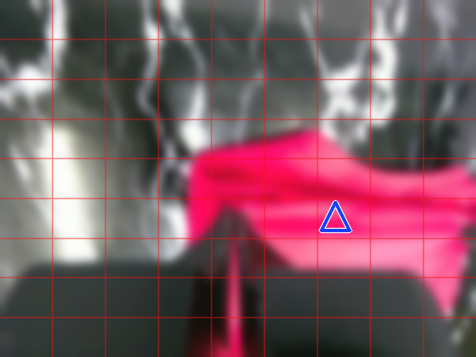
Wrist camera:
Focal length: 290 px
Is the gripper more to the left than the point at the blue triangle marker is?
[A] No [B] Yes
B
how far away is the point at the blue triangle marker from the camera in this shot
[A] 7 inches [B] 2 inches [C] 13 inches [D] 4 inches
A
